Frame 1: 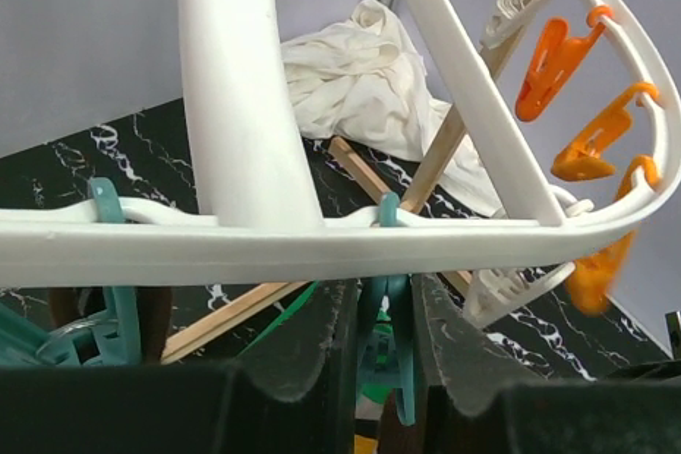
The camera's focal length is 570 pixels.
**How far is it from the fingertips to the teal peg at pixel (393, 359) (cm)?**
approx. 2.2 centimeters

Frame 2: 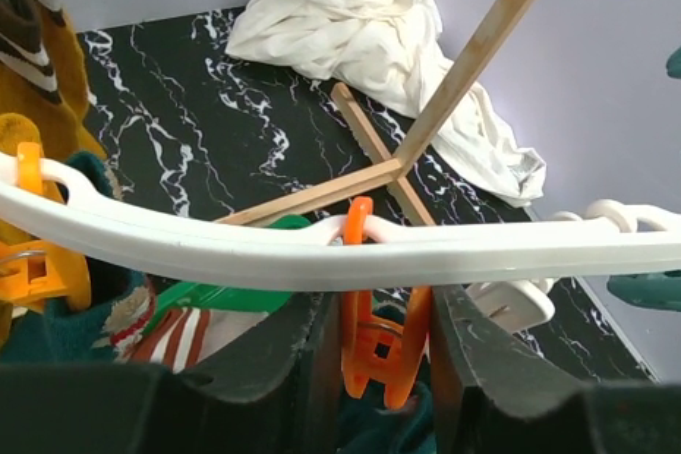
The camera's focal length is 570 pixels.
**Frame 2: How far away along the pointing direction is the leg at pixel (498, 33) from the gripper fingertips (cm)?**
approx. 34.5 centimeters

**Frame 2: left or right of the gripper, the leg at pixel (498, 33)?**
right

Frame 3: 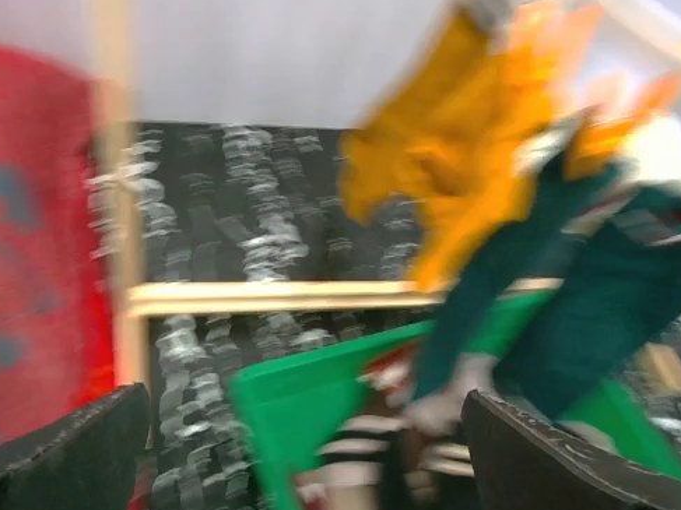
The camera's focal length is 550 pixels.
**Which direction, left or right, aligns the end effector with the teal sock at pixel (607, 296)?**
right

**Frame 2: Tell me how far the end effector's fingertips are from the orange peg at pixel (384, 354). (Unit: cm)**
approx. 2.0 centimeters

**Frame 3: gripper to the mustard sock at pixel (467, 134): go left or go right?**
right

